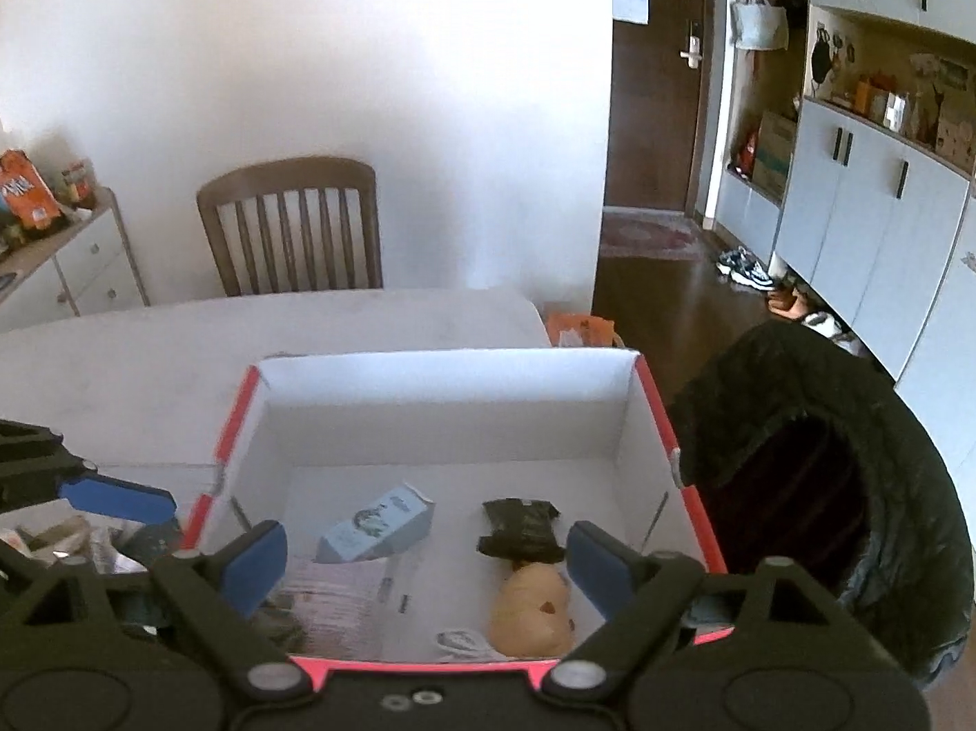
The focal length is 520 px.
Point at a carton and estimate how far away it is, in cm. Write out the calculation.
Pixel: (378, 524)
Edges: (360, 510), (389, 556)
Size in pixels = sqrt((389 - 360)**2 + (556 - 510)**2) = 54 px
Physical size ~ 3.6 cm
Depth = focal length * physical size / size in pixels = 520 * 3.6 / 54 = 34.7 cm
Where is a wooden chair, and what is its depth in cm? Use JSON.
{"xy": [292, 227], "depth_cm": 119.3}
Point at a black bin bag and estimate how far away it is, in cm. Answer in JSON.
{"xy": [820, 489], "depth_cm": 47.3}
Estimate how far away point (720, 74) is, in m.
1.948
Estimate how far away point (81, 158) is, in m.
1.007
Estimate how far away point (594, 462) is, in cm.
41.0
